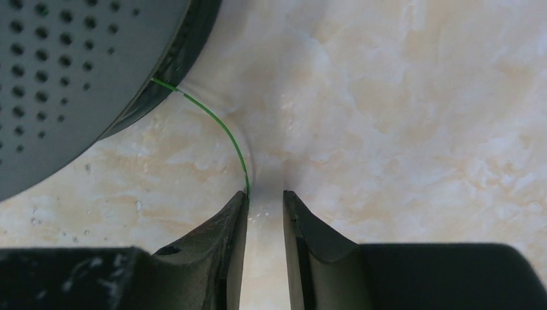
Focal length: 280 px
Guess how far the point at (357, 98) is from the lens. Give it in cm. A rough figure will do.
Around 14 centimetres.

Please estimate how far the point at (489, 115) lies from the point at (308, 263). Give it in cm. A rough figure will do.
It's about 15 centimetres.

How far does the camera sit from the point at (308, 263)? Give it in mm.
I'd estimate 63 millimetres.

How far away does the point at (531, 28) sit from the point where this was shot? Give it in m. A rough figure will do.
Looks like 0.14 metres.

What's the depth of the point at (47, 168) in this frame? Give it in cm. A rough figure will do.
Roughly 7 centimetres.

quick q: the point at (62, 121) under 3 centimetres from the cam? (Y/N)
N

